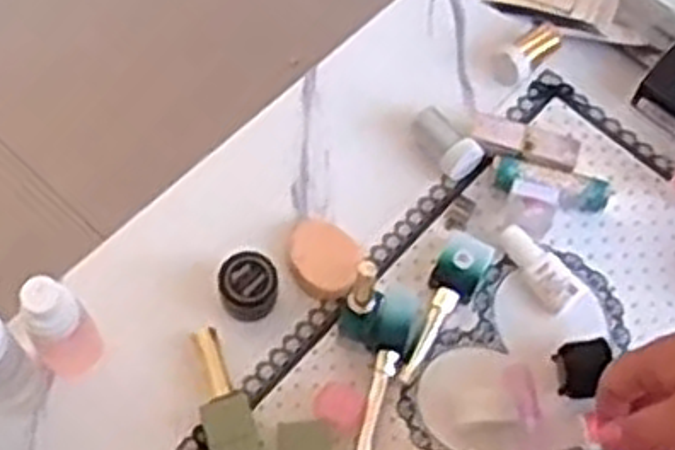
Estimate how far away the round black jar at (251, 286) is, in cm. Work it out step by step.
Opposite edges: (247, 249), (247, 322)
Physical span ≈ 4.8 cm
Apparent span = 322 − 249 = 73 px
Focal length ≈ 1100 px
Depth = focal length × physical span ÷ apparent span = 1100 × 4.8 ÷ 73 = 72.3 cm
